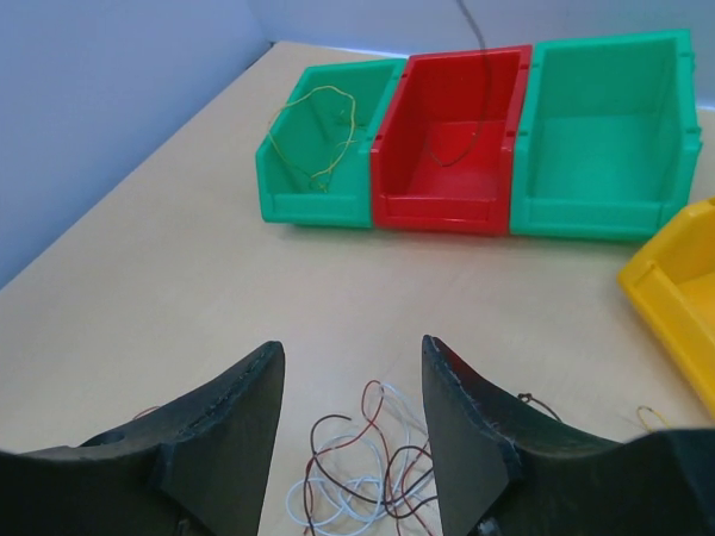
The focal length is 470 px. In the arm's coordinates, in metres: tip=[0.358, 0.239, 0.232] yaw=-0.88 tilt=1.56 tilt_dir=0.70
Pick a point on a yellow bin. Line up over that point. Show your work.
Yellow bin: pixel (706, 328)
Where the gripper would land: (449, 511)
Error right in the image ≈ 0.169 m
Error up in the image ≈ 0.077 m
Image right, in the arm's axes = (cos(yaw), sin(yaw)) = (cos(-0.88), sin(-0.88)) = (0.637, -0.771)
Image up, in the arm's axes = (-sin(yaw), cos(yaw)) = (0.771, 0.637)
Move = error right · image right + error up · image up = 0.169 · (0.637, -0.771) + 0.077 · (0.771, 0.637) = (0.167, -0.081) m
Target = tip + move = (0.358, 0.239) + (0.167, -0.081) = (0.525, 0.158) m
Length of the move = √(0.167² + (-0.081)²) = 0.186 m
Lined up to begin with (within 0.02 m)? 0.186 ≥ 0.02, so no
